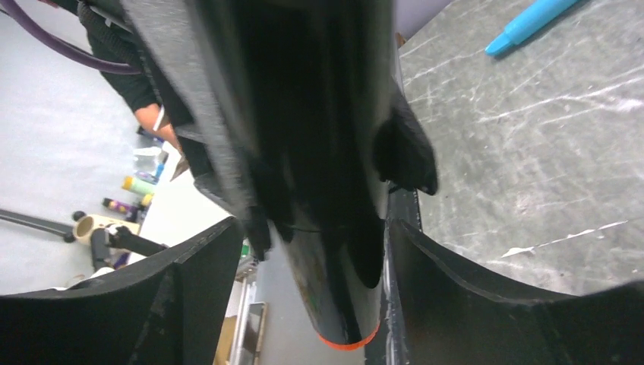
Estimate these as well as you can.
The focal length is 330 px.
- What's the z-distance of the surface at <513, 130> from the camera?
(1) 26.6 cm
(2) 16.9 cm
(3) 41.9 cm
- (3)
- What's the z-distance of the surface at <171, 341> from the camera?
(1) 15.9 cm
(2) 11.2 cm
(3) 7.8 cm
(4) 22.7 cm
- (3)
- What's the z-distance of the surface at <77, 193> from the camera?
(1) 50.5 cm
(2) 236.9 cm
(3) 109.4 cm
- (2)
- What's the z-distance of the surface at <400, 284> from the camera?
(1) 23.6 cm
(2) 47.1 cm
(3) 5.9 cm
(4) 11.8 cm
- (4)
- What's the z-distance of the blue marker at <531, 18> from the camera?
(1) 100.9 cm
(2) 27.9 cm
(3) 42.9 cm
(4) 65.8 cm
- (3)
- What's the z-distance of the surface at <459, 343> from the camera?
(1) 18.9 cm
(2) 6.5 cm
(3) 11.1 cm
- (2)
